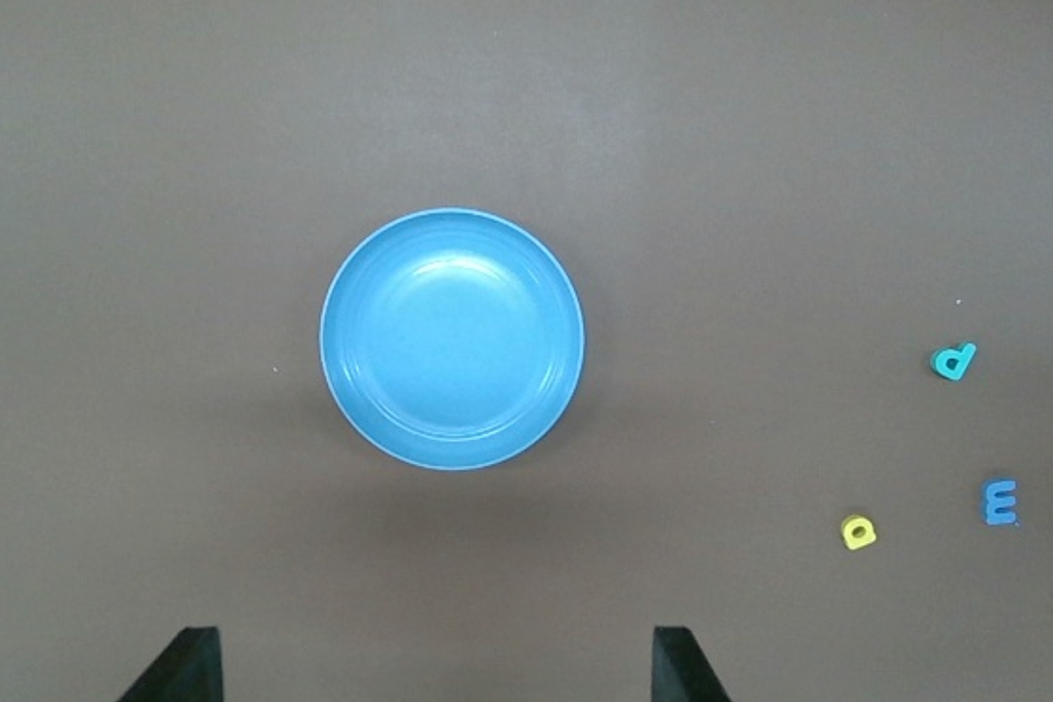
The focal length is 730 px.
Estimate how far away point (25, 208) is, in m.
0.549
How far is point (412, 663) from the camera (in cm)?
61.3
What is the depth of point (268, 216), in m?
0.552
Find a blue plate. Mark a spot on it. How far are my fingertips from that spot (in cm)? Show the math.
Where the fingertips would meet: pixel (439, 643), depth ≈ 16.4 cm
Blue plate: pixel (451, 321), depth ≈ 56.0 cm
Forward = object depth − fingertip depth = 56.0 − 16.4 = 39.6 cm
Right of the fingertips ≈ -1.5 cm
Down from the fingertips ≈ -9.7 cm
Total distance = √(forward² + right² + down²) = √(39.6² + (-1.5)² + (-9.7)²) = 40.8 cm
